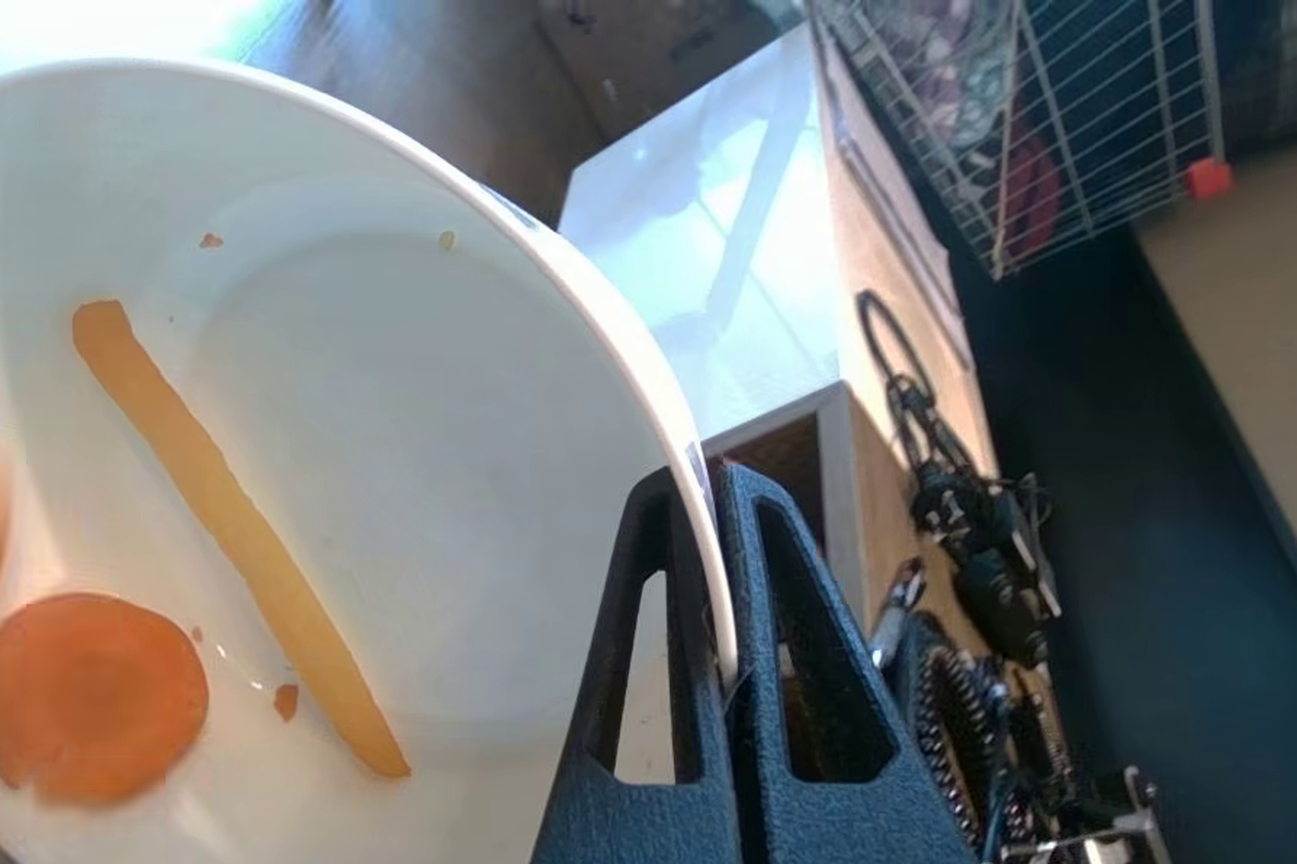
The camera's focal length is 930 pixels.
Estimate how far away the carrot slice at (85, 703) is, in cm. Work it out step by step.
Actual size ~ 3.1 cm
Endpoints: (46, 801), (127, 602)
Apparent size = sqrt((127 - 46)**2 + (801 - 602)**2) = 215 px
Depth = focal length * actual size / apparent size = 930 * 3.1 / 215 = 13.4 cm
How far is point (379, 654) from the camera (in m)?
0.16
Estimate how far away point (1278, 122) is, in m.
0.87
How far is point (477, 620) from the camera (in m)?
0.15
